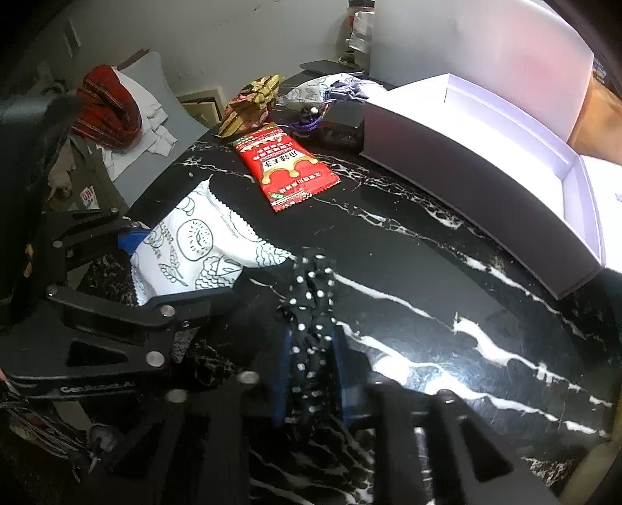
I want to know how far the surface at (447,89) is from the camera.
about 0.229 m
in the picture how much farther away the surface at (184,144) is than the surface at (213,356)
about 0.571 m
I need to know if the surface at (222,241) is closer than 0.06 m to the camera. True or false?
false
